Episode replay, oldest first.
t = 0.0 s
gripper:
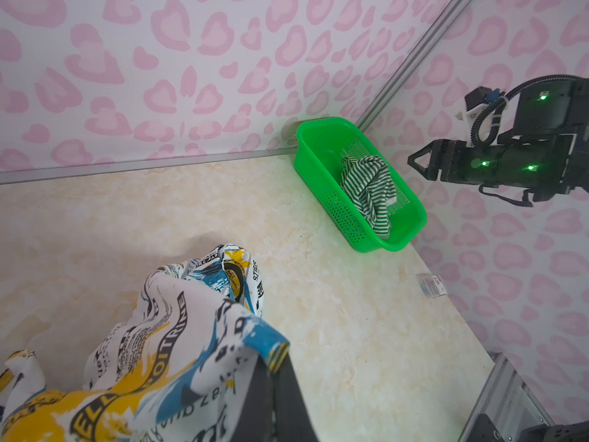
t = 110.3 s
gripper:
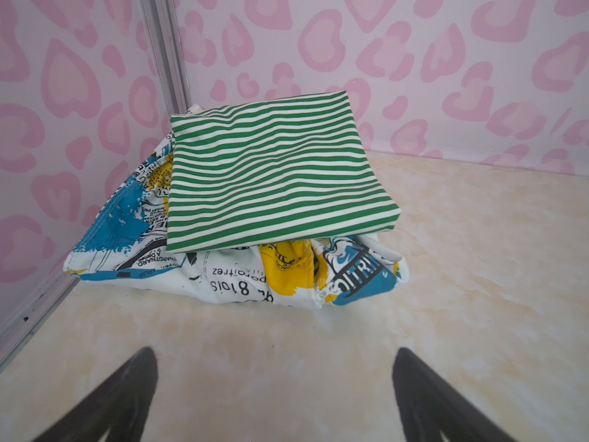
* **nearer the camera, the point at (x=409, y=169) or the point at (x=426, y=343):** the point at (x=426, y=343)
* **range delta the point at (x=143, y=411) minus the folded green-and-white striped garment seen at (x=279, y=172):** -16 cm
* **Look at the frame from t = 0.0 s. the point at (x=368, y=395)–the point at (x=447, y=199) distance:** 54 cm
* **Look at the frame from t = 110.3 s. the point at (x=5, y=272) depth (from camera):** 22 cm
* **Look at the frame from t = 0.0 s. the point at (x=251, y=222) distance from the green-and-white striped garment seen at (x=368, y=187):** 31 cm
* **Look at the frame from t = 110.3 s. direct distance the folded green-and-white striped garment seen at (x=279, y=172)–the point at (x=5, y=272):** 28 cm
